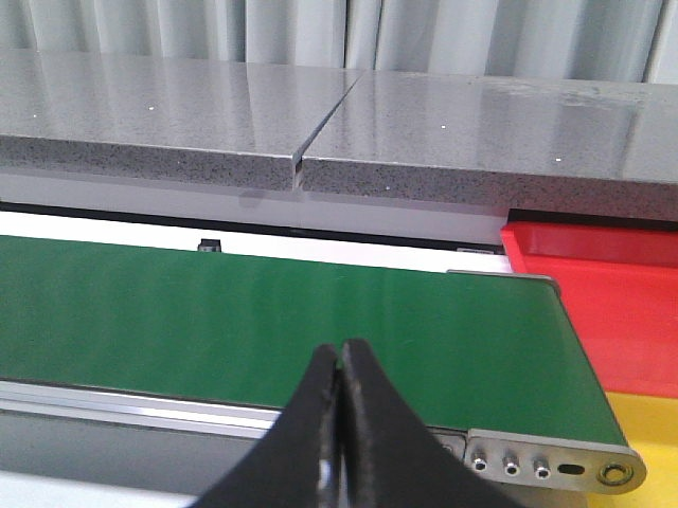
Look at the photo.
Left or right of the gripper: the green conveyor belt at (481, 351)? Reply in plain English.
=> To grasp the green conveyor belt at (481, 351), the jaws have to slide right.
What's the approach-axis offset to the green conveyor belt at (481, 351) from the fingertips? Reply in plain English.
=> Looking down the gripper's axis, the fingertips are behind the green conveyor belt at (481, 351) by 15.9cm.
